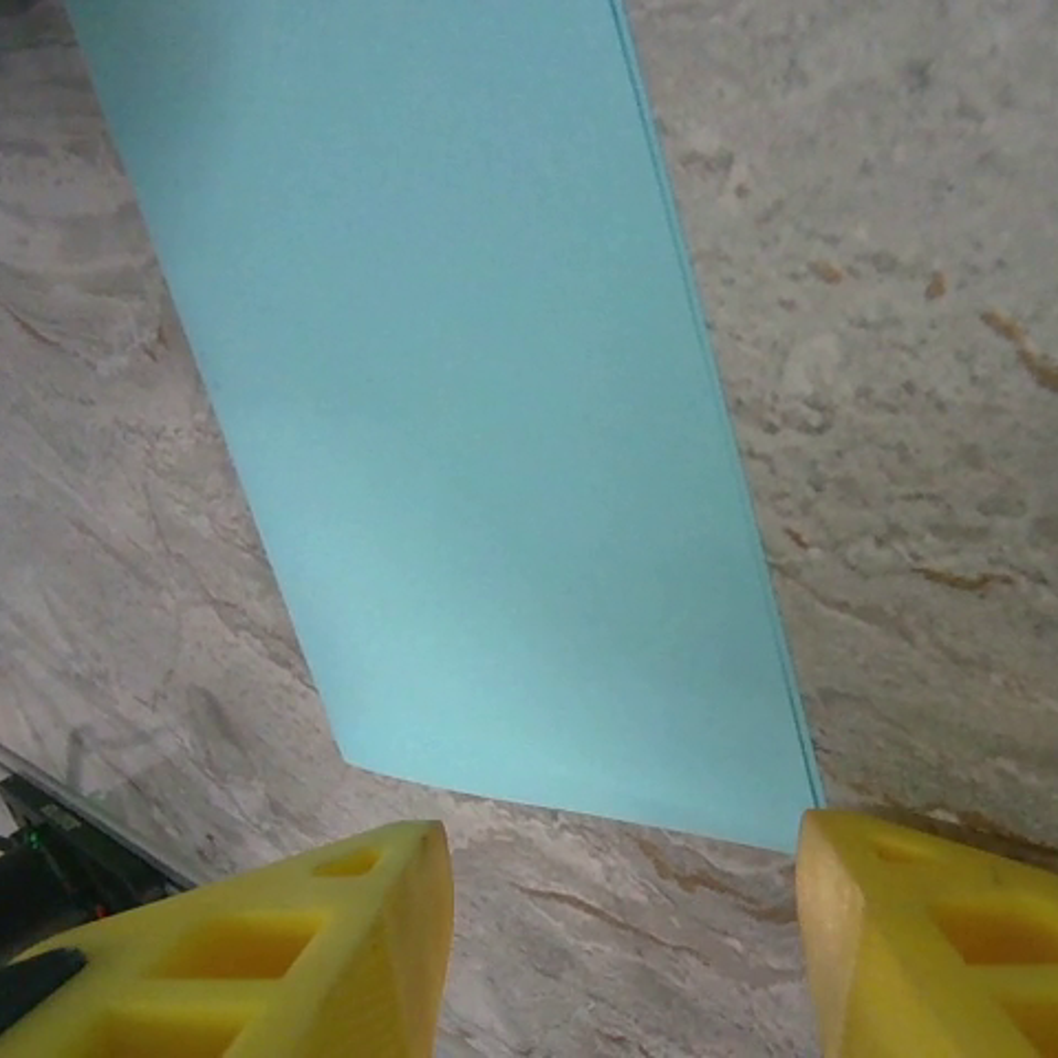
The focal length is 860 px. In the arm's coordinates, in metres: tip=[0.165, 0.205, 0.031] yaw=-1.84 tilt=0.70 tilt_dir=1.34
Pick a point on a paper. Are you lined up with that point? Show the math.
Paper: pixel (408, 210)
Spot straight below the gripper: (725, 759)
Gap right in the picture ≈ -0.045 m
Gap up in the picture ≈ 0.062 m
Picture right, in the arm's axes = (cos(yaw), sin(yaw)) = (cos(-1.84), sin(-1.84)) = (-0.266, -0.964)
Picture up, in the arm's axes = (-sin(yaw), cos(yaw)) = (0.964, -0.266)
Move = gap right · picture right + gap up · picture up = -0.045 · (-0.266, -0.964) + 0.062 · (0.964, -0.266) = (0.072, 0.027) m
New position = tip + move = (0.165, 0.205) + (0.072, 0.027) = (0.237, 0.232) m
Distance to move = √(0.072² + 0.027²) = 0.077 m
Lined up (within 0.02 m)? 0.077 ≥ 0.02, so no
